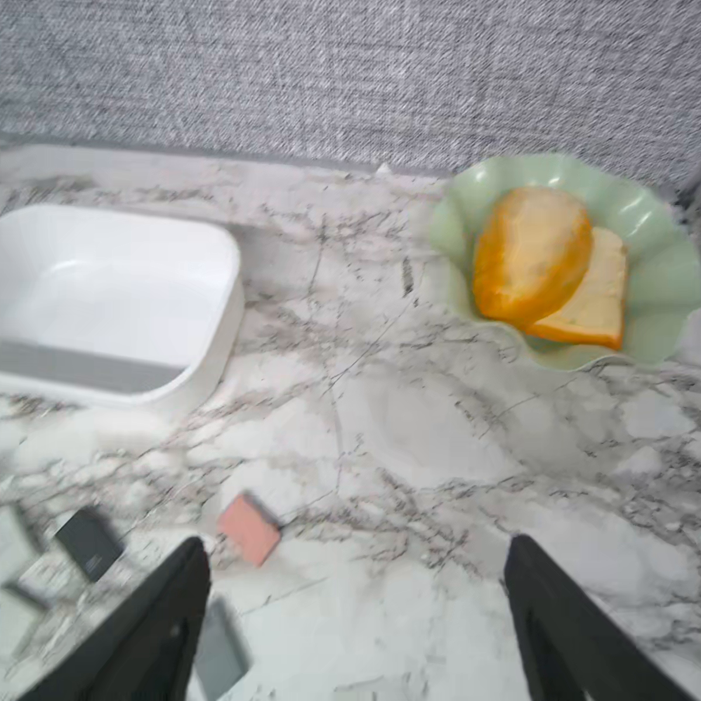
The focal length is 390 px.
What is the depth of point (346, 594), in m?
0.272
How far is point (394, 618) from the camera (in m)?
0.265
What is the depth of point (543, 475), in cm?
31.0
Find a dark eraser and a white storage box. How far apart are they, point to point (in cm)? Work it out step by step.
Dark eraser: at (84, 536), depth ≈ 28.4 cm
White storage box: at (84, 305), depth ≈ 39.5 cm
Gap in the image plane ≈ 18.2 cm
Depth gap = 39.5 − 28.4 = 11.1 cm
Straight-line distance = √(gap in the image plane² + depth gap²) = √(18.2² + 11.1²) = 21.3 cm
